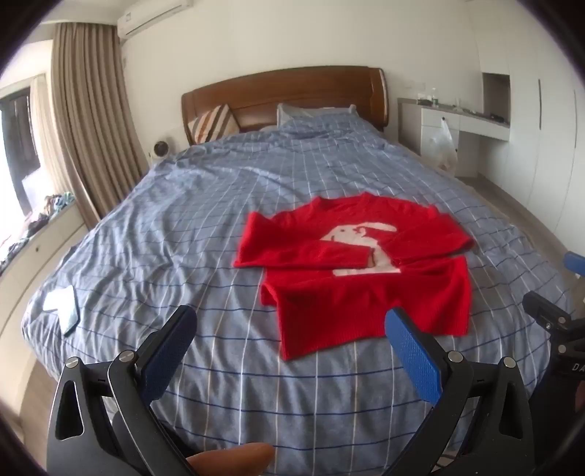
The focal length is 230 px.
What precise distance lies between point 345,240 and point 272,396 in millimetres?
316

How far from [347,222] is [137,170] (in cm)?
245.9

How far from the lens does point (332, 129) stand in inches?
54.08

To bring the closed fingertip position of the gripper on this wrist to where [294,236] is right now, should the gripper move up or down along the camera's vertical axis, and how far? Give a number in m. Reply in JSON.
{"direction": "up", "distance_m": 0.047}

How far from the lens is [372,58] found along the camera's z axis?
1402mm

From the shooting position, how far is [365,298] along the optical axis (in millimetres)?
298

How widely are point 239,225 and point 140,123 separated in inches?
90.58

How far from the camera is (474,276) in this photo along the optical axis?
302 millimetres

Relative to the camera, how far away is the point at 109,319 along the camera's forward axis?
32.1 cm

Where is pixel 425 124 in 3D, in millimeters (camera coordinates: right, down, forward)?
(1060, -918, 1344)

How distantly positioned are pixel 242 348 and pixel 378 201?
458 mm

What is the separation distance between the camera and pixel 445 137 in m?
1.338

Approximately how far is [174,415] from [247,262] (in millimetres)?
293

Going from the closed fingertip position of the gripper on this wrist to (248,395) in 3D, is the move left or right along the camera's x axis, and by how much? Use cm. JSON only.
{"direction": "left", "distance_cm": 5.2}

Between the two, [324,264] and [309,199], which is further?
[309,199]

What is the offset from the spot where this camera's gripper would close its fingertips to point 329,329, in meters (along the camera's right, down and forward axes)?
(0.053, 0.080, 0.148)

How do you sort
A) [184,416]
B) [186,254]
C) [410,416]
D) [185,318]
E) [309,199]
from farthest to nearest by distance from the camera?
[309,199]
[186,254]
[184,416]
[410,416]
[185,318]

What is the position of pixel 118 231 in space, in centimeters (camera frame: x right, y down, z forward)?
(-59.2, -3.7, 61.3)

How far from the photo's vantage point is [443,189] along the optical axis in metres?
0.547

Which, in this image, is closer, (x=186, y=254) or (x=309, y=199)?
(x=186, y=254)

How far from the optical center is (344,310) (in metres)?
0.295

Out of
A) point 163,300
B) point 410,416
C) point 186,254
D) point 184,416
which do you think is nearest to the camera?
point 410,416

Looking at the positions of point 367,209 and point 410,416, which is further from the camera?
point 367,209

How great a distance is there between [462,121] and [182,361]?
87.63 inches

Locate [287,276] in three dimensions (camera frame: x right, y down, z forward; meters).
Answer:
(-0.003, 0.057, 0.369)

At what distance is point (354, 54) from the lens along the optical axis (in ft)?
4.581

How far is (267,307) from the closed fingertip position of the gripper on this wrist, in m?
0.216
